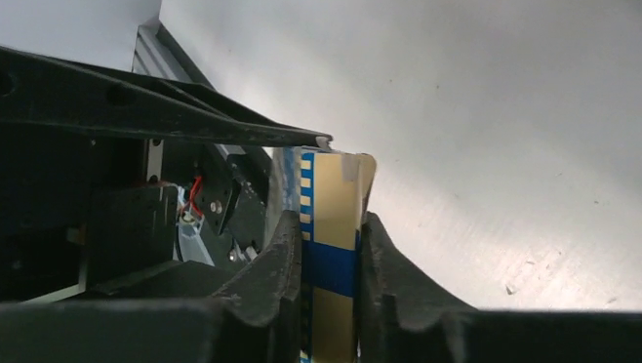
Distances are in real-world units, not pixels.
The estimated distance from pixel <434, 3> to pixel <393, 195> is 12 cm.
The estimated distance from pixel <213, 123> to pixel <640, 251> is 18 cm.
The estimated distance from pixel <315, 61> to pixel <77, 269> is 22 cm.
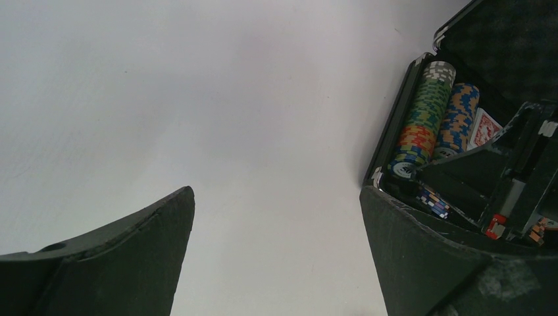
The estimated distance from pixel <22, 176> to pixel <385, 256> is 25 cm.
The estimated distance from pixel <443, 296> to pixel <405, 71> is 36 cm.
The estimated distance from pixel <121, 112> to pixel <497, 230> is 31 cm.
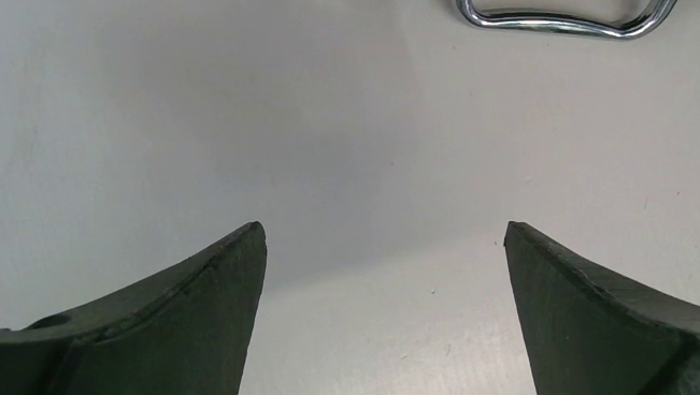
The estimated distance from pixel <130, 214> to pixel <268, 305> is 7 cm.
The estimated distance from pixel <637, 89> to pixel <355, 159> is 15 cm.
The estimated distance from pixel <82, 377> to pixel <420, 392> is 17 cm.
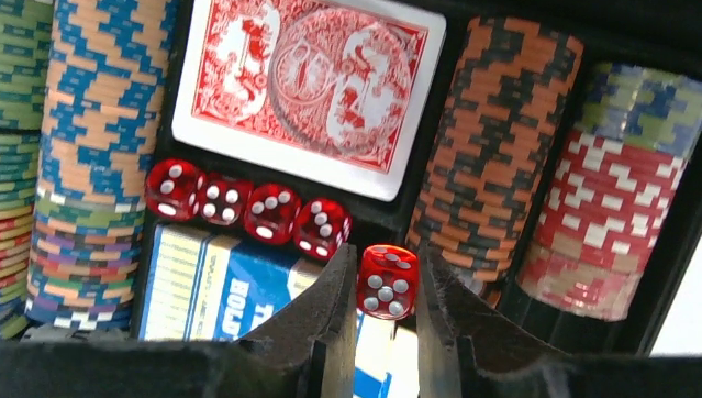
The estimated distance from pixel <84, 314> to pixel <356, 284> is 14 cm.
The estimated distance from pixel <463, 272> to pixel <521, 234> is 3 cm.
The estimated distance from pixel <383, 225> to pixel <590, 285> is 8 cm.
